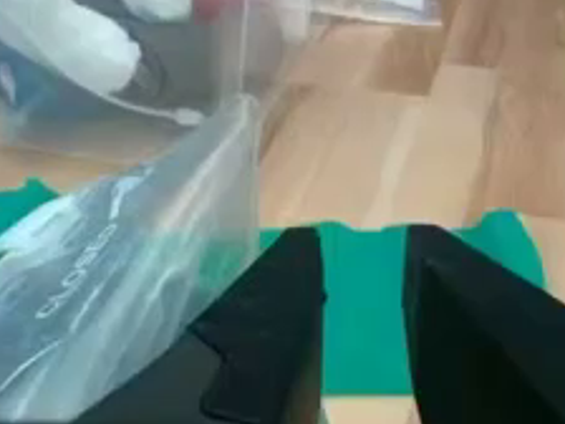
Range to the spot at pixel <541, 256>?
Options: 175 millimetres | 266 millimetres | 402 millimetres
402 millimetres

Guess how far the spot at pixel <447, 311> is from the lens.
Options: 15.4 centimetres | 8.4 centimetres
8.4 centimetres

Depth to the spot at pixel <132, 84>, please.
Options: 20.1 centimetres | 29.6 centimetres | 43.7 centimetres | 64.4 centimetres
43.7 centimetres

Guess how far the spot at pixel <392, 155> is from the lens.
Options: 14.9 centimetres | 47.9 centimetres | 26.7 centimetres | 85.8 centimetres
47.9 centimetres

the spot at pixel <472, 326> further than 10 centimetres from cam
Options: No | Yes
No

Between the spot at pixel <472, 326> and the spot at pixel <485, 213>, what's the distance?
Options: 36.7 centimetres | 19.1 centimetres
36.7 centimetres

